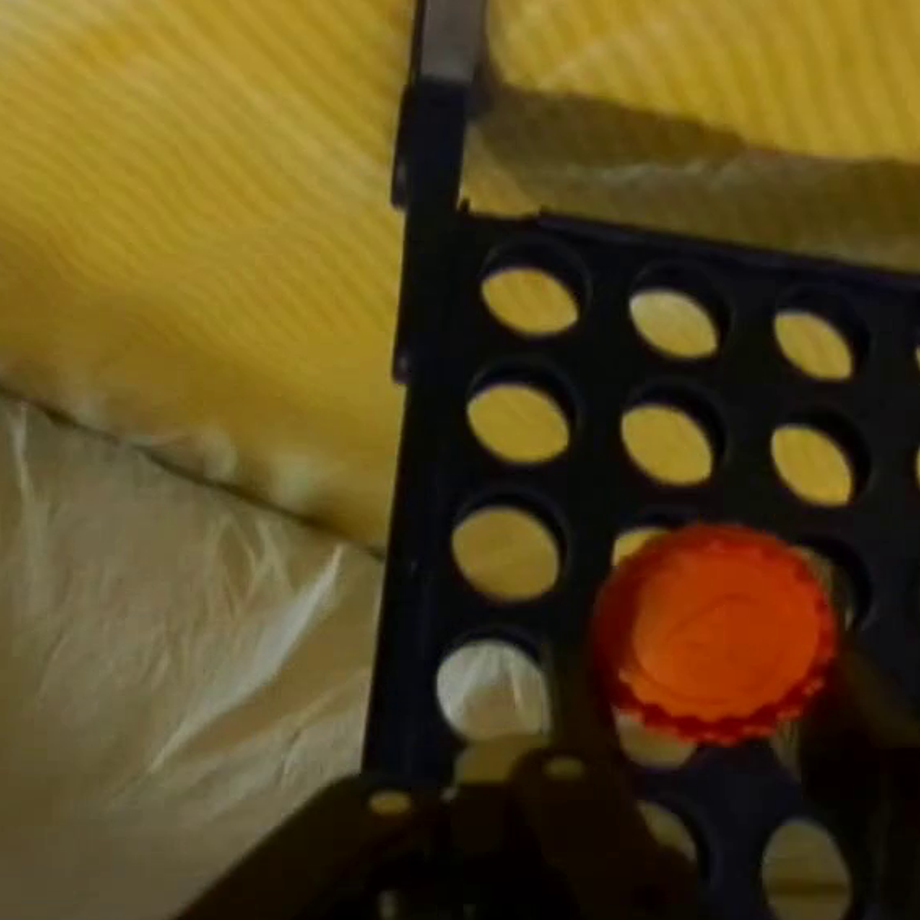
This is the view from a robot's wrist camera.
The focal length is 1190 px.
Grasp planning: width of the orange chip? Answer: Something like 3.2 cm.
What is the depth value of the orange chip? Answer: Depth: 15.1 cm.
